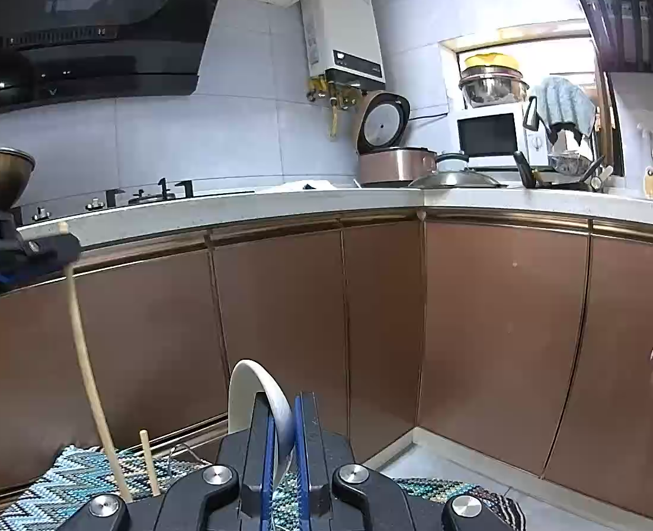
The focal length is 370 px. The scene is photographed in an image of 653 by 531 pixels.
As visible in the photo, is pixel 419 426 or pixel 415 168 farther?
pixel 415 168

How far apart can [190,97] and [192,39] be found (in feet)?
0.725

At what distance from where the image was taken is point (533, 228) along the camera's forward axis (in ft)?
2.397

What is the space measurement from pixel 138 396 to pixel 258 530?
1.749 feet

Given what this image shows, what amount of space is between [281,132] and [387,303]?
787 mm

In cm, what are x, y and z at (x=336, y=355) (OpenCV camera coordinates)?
(2.3, 19.5, 77.7)

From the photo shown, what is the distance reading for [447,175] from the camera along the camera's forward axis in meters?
0.961

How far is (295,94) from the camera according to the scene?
132.8 cm

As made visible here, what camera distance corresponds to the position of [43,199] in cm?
78.5

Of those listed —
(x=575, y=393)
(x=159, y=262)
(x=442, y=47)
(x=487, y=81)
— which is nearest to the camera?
(x=159, y=262)

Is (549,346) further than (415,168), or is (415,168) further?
(415,168)

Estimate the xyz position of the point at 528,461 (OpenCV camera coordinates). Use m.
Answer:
(0.560, 0.493, 0.765)

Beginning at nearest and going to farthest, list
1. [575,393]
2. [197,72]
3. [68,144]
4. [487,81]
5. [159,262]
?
[159,262] → [575,393] → [68,144] → [197,72] → [487,81]

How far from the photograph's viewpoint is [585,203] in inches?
24.63

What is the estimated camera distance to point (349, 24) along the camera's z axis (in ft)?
4.266

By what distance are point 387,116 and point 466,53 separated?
1.714ft

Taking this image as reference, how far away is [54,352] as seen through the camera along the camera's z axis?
1.305 feet

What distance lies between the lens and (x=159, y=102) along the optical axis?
0.984m

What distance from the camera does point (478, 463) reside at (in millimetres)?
887

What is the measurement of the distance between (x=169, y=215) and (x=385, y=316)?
56.6cm

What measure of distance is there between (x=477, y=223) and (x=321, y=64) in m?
0.896

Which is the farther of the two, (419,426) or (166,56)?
(419,426)

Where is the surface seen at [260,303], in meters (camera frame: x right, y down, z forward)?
(-0.116, 0.066, 0.635)
